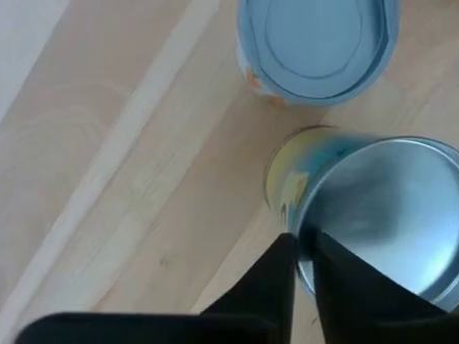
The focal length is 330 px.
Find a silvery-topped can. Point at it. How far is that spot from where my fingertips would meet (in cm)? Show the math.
Where the fingertips would meet: pixel (301, 245), depth ≈ 11.0 cm
Silvery-topped can: pixel (316, 44), depth ≈ 13.8 cm
Forward = object depth - fingertip depth = 13.8 - 11.0 = 2.8 cm
Right of the fingertips ≈ 0.9 cm
Down from the fingertips ≈ -7.9 cm
Straight-line distance = √(forward² + right² + down²) = √(2.8² + 0.9² + (-7.9)²) = 8.4 cm
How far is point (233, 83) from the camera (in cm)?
18.4
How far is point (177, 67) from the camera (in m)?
0.178
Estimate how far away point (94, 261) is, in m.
0.195
